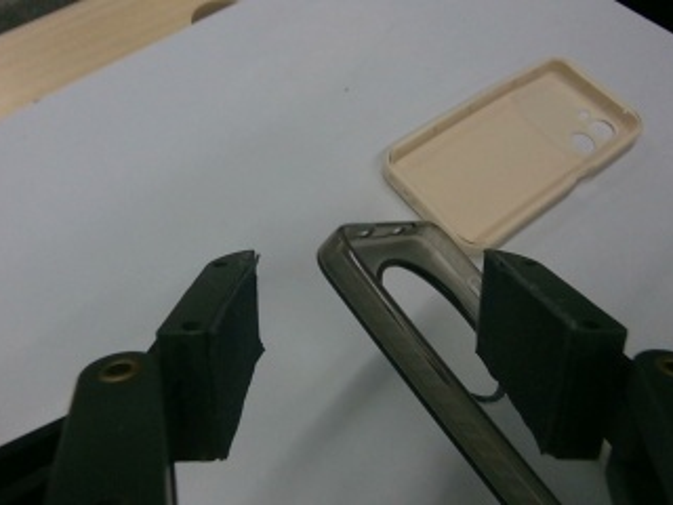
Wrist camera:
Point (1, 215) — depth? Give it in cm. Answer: It's roughly 23.9cm from the lens.
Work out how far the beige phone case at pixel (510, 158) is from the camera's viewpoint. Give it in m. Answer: Roughly 0.285m from the viewpoint.
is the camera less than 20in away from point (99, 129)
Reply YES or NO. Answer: YES
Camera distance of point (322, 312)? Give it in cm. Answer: About 23.2cm.
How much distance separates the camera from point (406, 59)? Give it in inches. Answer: That's 12.7in.
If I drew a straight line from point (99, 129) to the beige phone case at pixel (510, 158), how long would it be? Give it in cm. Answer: Roughly 25.1cm in a straight line.
